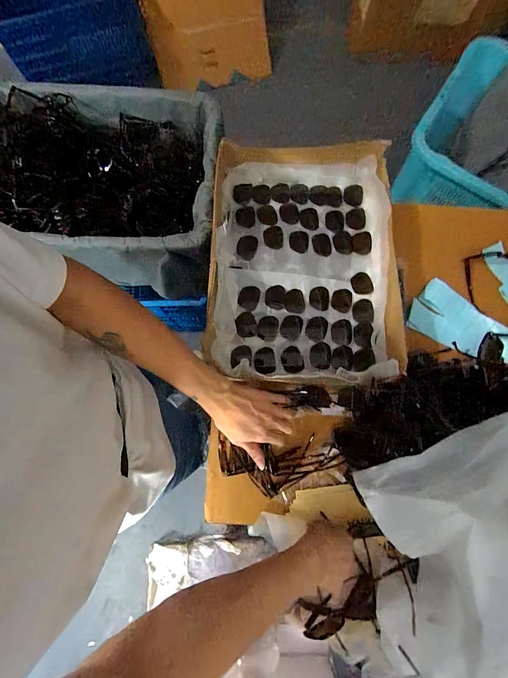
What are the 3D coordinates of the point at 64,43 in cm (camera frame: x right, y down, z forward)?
(-84.0, -131.2, 134.9)

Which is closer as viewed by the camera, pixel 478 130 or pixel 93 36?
pixel 478 130

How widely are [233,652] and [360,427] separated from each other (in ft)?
1.212

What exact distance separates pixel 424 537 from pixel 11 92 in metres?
1.293

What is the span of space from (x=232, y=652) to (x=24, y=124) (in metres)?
1.187

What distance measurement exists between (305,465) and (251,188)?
0.554 meters

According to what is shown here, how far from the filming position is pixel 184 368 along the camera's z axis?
415mm

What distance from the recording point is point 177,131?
0.865 m

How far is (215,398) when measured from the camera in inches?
17.29

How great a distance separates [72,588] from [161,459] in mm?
232

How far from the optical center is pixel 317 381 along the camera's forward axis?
0.503m

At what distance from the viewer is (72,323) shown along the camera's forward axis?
348 millimetres

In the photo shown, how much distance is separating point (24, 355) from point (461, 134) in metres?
1.305

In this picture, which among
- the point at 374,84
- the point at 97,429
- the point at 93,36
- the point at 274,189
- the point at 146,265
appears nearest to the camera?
the point at 97,429

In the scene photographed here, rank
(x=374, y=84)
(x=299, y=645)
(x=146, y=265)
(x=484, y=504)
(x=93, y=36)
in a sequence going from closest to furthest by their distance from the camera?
(x=484, y=504) → (x=299, y=645) → (x=146, y=265) → (x=374, y=84) → (x=93, y=36)

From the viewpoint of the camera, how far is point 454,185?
812 mm

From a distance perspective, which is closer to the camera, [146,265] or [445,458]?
[445,458]

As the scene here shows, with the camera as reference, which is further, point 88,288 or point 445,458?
point 445,458

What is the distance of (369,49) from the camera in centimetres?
77.9

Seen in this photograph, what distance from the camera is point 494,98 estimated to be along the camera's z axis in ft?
2.928

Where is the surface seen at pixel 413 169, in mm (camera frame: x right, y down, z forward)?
(428, -456, 818)

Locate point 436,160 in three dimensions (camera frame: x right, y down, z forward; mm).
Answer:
(473, -463, 788)

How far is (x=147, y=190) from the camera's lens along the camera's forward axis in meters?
0.843
